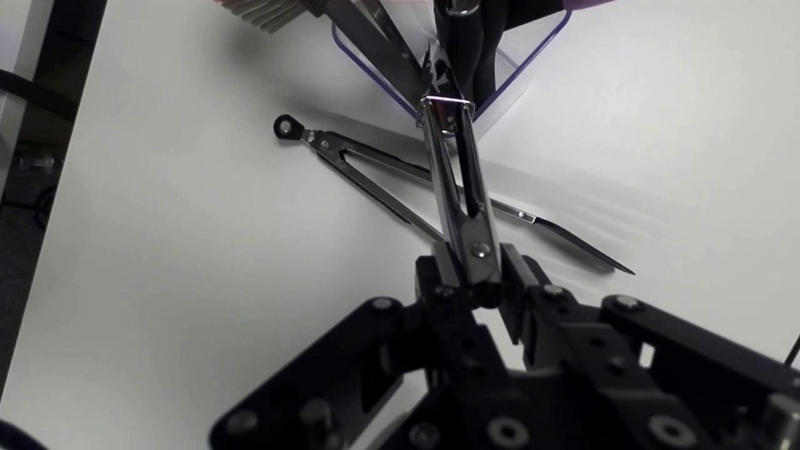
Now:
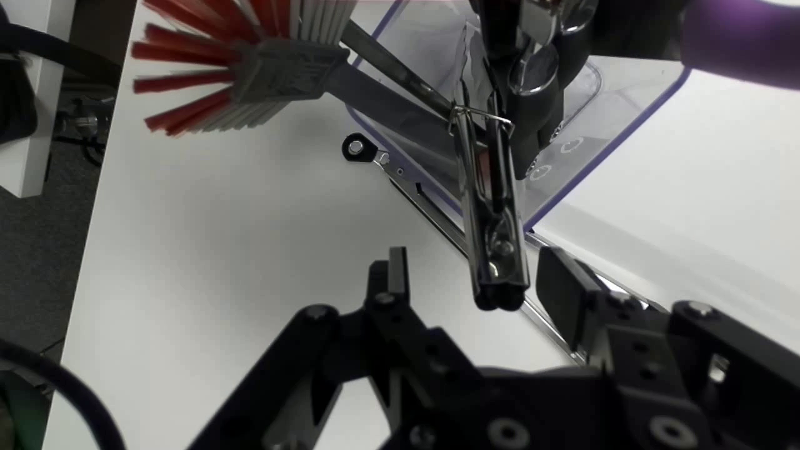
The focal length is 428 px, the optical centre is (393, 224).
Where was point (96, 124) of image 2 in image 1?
[52, 165]
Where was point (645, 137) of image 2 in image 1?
[511, 91]
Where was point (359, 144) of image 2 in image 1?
[287, 124]
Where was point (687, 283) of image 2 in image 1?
[569, 203]
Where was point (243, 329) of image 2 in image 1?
[194, 327]
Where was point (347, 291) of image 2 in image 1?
[291, 267]
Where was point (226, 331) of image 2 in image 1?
[177, 333]
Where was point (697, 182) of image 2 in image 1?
[556, 120]
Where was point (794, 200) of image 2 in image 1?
[627, 122]
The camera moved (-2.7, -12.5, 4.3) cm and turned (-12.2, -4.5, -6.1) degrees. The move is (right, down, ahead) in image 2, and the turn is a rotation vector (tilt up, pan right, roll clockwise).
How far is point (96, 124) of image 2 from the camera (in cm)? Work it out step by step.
Same point in image 1: (52, 165)
Lens distortion: small
With the camera's turn undone = (52, 165) rotated by (12.2, 4.5, 6.1) degrees = (98, 39)
Parallax in y = 39 - 124 = -85 px
Pixels from centre = 39 - 224 = -185 px
Depth = (focal length × move down - pixels from centre × move ahead) / parallax = (428 × (-12.5) - (-185) × 4.3) / (-85) = (-5350 - (-795.5)) / (-85) = -4554.5 / (-85) = 53.6 cm
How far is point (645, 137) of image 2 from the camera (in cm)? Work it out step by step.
Same point in image 1: (511, 91)
Lens distortion: small
With the camera's turn undone = (511, 91) rotated by (12.2, 4.5, 6.1) degrees = (582, -6)
Parallax in y = -6 - 137 = -143 px
Pixels from centre = -6 - 224 = -230 px
Depth = (focal length × move down - pixels from centre × move ahead) / parallax = (428 × (-12.5) - (-230) × 4.3) / (-143) = (-5350 - (-989)) / (-143) = -4361 / (-143) = 30.5 cm
